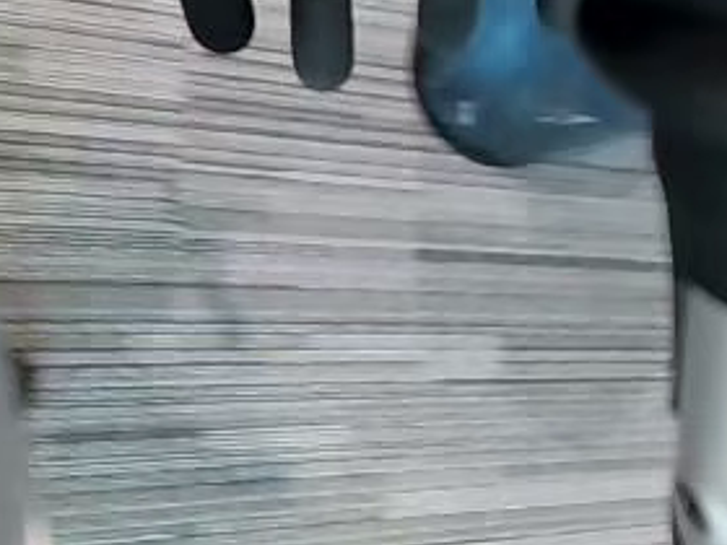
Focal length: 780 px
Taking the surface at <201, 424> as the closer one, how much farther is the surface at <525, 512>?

Depth difference is 96 millimetres.

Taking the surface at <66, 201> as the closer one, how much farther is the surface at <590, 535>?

Depth difference is 145 millimetres.

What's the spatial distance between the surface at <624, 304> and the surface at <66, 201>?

About 485 millimetres apart.

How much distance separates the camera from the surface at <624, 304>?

About 721 millimetres.

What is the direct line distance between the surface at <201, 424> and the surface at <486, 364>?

Somewhere around 239 millimetres.

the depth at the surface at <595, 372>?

The depth is 704 millimetres.

